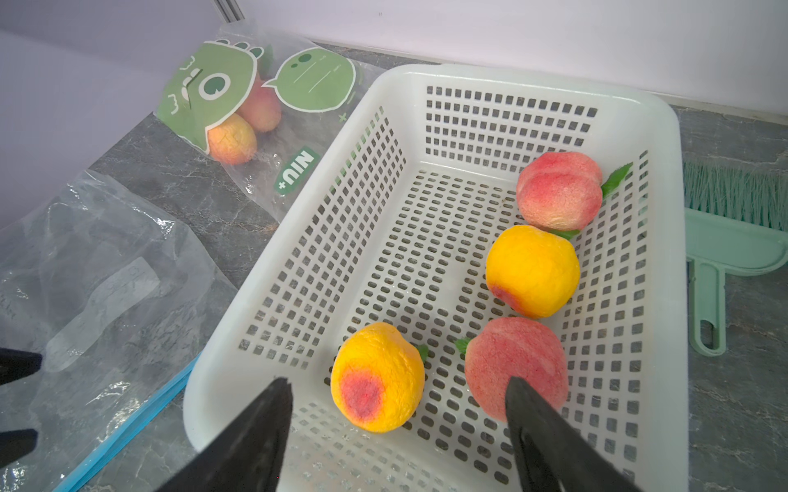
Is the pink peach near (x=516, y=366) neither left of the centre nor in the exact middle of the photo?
yes
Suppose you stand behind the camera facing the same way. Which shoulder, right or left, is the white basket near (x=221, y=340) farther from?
right
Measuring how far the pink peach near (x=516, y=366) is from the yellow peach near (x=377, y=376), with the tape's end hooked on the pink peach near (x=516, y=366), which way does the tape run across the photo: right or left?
left
